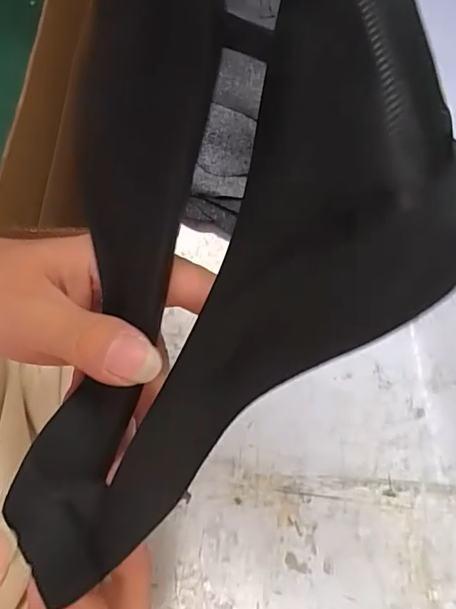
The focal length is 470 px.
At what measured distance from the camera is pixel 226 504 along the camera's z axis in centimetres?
28.6

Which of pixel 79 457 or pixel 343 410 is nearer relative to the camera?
pixel 79 457

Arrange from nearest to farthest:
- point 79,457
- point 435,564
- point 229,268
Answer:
point 229,268
point 79,457
point 435,564

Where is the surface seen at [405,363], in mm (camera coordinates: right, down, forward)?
(109, 31, 311)

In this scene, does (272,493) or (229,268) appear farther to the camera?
(272,493)

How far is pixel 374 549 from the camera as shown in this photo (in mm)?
279

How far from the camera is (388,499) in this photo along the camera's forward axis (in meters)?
0.29

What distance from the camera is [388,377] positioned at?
30.9 cm

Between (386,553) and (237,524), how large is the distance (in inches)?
3.09

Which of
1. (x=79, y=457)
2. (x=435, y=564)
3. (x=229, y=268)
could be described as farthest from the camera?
(x=435, y=564)

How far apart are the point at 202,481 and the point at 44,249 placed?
0.16 metres

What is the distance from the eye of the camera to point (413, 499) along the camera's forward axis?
288 mm

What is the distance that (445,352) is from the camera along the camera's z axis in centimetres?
31.1

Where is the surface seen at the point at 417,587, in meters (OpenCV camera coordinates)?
(0.094, 0.137, 0.273)

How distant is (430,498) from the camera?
11.32 inches

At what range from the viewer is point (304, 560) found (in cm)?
27.7

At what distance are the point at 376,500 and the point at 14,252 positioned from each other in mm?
233

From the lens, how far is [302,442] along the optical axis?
0.974 ft

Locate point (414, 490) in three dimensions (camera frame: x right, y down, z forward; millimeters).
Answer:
(102, 97, 289)

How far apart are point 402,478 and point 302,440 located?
0.06m

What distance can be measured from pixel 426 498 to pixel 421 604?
47 mm

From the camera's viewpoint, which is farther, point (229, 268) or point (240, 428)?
point (240, 428)

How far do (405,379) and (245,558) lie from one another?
137 mm
